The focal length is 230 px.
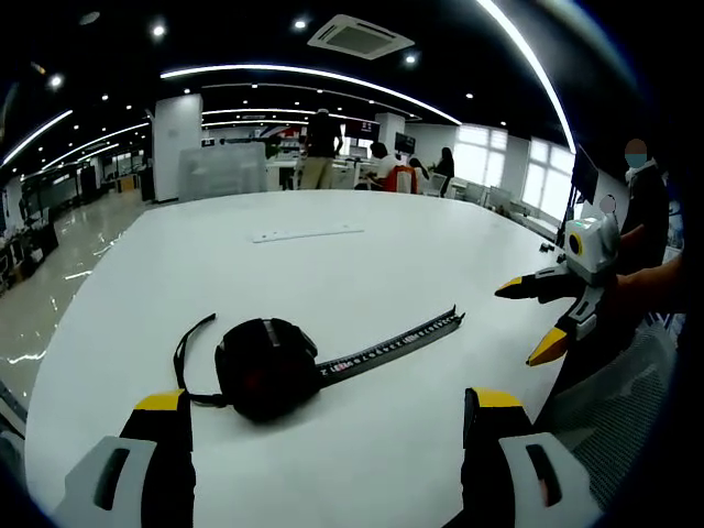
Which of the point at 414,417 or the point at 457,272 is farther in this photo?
the point at 457,272

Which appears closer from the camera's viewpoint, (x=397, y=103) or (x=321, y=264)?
(x=321, y=264)

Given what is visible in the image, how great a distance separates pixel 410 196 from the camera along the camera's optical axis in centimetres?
120.7

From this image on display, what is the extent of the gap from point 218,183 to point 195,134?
4763mm

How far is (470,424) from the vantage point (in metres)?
0.072

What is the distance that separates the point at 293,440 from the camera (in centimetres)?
16.6

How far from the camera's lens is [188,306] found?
29.5cm

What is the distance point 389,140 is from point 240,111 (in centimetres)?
444.9

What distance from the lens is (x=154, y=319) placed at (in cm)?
25.8

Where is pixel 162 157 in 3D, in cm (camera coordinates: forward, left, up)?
(340.5, 384.3, 263.1)

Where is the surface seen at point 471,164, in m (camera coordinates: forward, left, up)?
(5.125, -3.591, 3.183)

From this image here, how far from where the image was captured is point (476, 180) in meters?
5.110

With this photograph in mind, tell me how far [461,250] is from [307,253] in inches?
16.50

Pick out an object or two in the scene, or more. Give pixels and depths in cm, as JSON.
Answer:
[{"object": "case", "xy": [265, 369], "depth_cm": 15.6}, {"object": "blade", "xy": [391, 347], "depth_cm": 26.8}]

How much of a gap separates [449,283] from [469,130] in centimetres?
700.9

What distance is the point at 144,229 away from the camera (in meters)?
0.552

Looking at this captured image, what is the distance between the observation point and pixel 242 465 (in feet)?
0.445

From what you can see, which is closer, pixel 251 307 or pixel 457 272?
pixel 251 307
